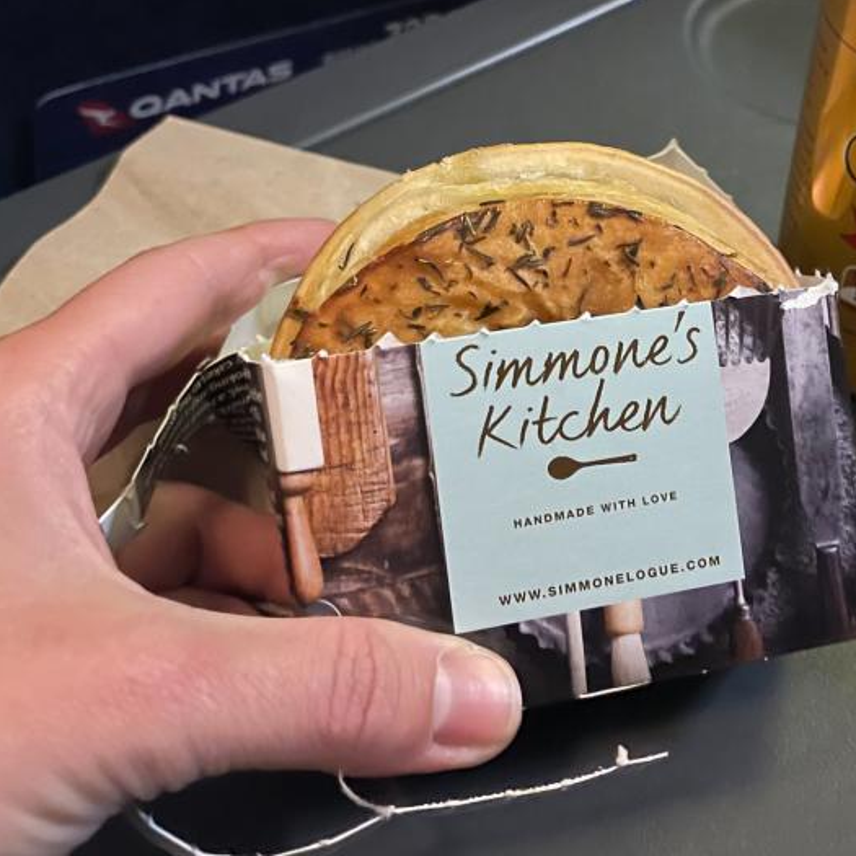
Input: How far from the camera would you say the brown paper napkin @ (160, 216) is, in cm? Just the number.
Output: 37.5
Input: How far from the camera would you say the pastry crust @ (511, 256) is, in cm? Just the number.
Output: 27.8
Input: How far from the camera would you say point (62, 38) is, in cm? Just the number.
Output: 45.1
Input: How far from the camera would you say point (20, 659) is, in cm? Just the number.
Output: 24.4
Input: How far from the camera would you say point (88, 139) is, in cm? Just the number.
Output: 46.9
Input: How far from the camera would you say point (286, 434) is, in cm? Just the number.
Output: 25.7
